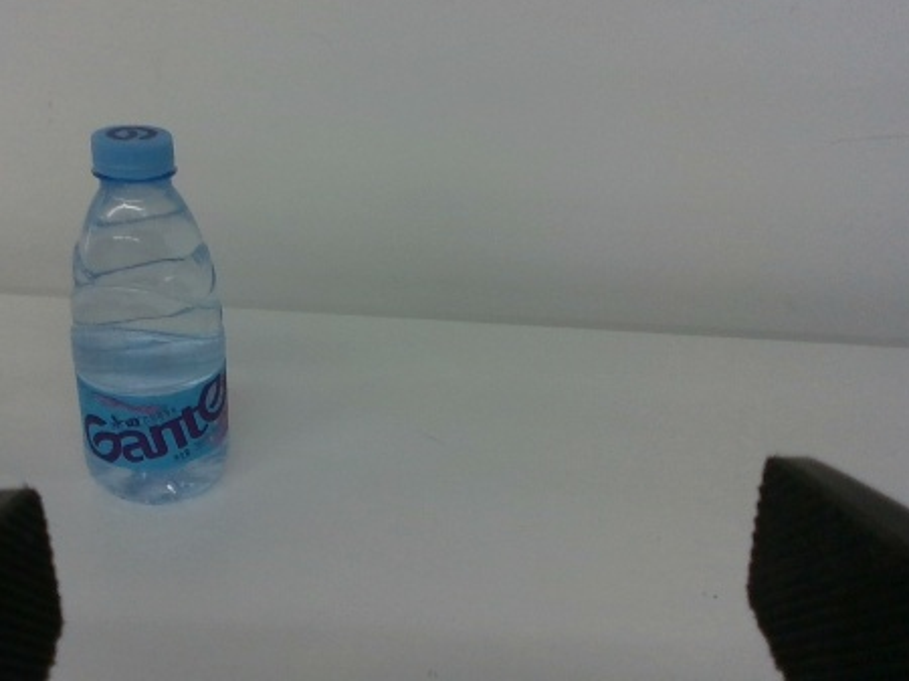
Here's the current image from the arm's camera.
Question: Gripper fixed: must the bottle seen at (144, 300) move left to align with it?
A) No B) Yes
Answer: A)

Question: If the bottle were slid to the blue label, which way would it move in the image, down or up?
A) up B) down
Answer: B)

Question: Would moving right or moving left take the gripper away from the blue label?
A) left B) right
Answer: B)

